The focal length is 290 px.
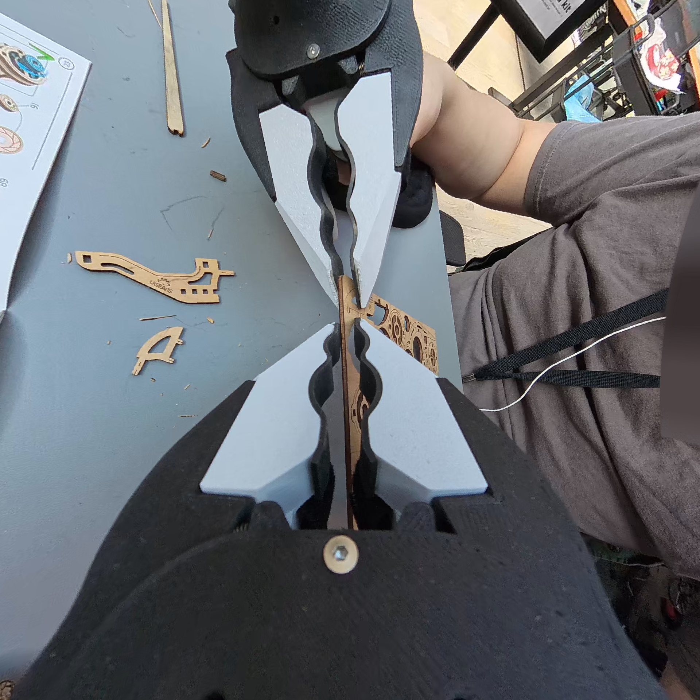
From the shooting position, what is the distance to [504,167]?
337mm

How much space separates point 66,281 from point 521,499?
215 mm

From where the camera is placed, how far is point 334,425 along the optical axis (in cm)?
22.6

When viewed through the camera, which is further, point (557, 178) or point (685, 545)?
point (557, 178)

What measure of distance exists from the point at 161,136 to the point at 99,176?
48 millimetres

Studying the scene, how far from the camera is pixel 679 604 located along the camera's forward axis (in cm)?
178.1

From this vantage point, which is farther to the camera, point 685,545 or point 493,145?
point 493,145

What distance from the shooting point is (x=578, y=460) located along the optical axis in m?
0.287

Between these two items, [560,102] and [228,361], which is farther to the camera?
[560,102]

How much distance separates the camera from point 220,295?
0.193m

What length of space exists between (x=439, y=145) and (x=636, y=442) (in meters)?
0.321

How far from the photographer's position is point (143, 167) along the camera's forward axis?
178 mm

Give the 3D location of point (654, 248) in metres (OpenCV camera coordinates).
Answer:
(0.269, -0.089, 0.259)

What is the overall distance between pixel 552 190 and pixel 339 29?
30.7cm

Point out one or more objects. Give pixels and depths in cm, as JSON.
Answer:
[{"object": "instruction sheet", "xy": [30, 132], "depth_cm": 14.9}, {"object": "thin laser-cut wooden sheet", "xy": [411, 333], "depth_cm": 21.2}, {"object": "grey shirt", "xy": [558, 295], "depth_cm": 30.4}, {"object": "grey table", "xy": [76, 473], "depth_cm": 14.5}, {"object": "small dowel", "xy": [217, 175], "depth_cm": 20.0}, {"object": "wooden strip", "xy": [172, 76], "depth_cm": 19.2}]

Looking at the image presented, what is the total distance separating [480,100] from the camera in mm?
276

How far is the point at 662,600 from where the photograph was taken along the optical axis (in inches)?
71.56

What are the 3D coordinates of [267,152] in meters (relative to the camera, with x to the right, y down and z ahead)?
(-0.040, -0.097, 0.144)
